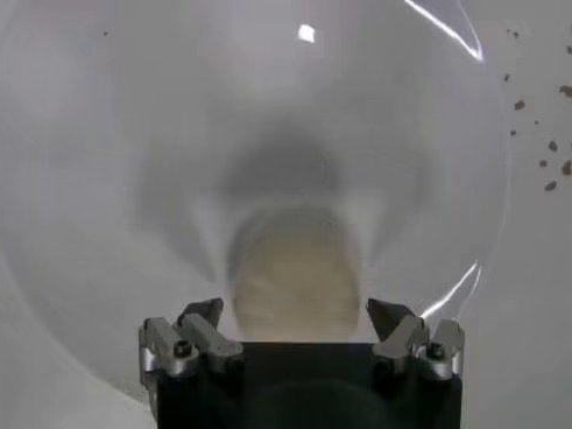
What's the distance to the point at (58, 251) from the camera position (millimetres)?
225

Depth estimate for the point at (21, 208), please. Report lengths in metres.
0.217

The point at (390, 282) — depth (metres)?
0.265

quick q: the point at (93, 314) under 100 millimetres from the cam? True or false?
False.

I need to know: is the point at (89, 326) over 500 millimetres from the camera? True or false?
False.

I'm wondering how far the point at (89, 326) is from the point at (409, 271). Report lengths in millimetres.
213

